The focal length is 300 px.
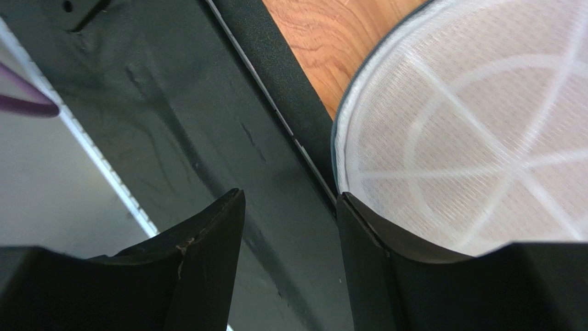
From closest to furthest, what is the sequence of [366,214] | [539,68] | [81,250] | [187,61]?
[366,214] → [539,68] → [187,61] → [81,250]

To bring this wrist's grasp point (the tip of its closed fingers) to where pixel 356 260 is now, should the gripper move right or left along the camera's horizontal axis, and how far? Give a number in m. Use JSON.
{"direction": "right", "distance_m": 0.023}

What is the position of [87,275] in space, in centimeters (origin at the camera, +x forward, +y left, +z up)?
(4.2, 2.9, -1.6)

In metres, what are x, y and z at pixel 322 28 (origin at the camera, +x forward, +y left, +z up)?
(0.151, -0.017, 0.070)

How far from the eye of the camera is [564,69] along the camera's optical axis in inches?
5.21

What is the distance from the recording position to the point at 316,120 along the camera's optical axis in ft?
0.55

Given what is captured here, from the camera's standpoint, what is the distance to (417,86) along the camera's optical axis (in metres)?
0.15

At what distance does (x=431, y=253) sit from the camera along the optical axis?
7.3 centimetres

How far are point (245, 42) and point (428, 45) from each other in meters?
0.10

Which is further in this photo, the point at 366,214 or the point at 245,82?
the point at 245,82

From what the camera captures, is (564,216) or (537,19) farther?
(564,216)

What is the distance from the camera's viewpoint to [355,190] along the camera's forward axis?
0.557ft

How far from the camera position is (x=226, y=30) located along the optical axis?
0.536ft

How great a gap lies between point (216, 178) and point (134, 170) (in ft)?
0.19

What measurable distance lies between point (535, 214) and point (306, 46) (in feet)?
0.49

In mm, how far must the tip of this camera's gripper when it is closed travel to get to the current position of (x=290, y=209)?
37

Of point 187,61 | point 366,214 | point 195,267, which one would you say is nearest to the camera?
point 195,267

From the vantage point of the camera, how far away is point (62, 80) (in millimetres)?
189

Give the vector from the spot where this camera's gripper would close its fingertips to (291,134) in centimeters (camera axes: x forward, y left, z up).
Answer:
(2.4, -0.1, 3.4)

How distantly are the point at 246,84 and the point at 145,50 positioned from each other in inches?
2.54

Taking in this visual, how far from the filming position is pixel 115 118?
0.19m

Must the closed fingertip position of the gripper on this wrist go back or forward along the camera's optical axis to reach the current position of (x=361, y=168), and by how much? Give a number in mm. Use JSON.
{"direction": "forward", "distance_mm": 19}

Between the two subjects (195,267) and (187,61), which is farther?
(187,61)

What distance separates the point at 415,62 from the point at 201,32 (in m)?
0.12

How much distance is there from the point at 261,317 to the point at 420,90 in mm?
184

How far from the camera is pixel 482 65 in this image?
14.0cm

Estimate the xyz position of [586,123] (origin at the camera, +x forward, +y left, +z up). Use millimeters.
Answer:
(137, -138, 19)
